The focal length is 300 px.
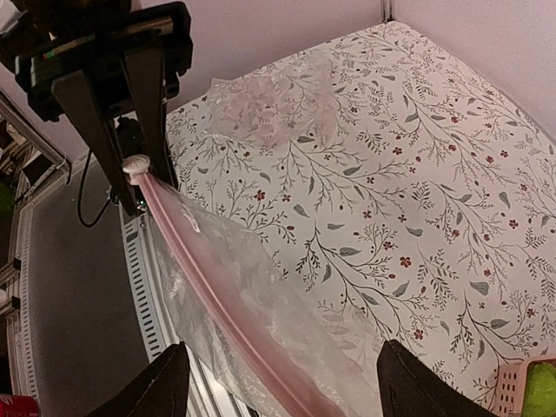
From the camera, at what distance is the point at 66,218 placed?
0.591 metres

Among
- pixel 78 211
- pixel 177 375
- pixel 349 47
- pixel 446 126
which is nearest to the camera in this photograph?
pixel 177 375

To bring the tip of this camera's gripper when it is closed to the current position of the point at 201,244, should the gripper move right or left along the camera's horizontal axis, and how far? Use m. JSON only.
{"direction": "left", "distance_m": 0.033}

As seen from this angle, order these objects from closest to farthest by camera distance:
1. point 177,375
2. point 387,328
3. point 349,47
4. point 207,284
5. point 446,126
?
point 177,375 < point 207,284 < point 387,328 < point 446,126 < point 349,47

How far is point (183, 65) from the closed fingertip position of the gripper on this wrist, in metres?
0.170

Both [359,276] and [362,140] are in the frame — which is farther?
[362,140]

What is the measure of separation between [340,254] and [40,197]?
822mm

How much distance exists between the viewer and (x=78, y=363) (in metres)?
0.410

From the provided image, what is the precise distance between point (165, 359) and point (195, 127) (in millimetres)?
608

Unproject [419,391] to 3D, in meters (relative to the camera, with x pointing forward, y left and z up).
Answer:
(0.060, -0.036, -0.048)

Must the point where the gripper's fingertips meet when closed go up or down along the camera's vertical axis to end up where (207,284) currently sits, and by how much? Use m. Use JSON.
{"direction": "up", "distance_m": 0.025}

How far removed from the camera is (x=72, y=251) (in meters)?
0.538

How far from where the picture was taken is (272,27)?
655mm

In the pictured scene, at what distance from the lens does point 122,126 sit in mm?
458

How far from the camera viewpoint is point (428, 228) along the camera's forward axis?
40.4 centimetres

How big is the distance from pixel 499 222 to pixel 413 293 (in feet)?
0.616

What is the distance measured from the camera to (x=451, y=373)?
11.81 inches

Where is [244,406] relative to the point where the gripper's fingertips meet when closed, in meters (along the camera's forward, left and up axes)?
(0.245, 0.048, -0.218)

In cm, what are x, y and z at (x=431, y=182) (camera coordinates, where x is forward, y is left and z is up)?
(43.8, -24.7, 4.0)

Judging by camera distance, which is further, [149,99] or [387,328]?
[387,328]

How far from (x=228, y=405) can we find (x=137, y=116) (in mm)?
384

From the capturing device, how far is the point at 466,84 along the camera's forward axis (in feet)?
1.715

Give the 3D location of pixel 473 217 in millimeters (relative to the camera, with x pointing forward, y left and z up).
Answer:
(393, -303, -17)

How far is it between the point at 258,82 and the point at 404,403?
69.0cm

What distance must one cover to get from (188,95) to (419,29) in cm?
65.6

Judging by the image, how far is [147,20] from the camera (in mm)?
125

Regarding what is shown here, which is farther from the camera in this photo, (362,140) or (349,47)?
(349,47)
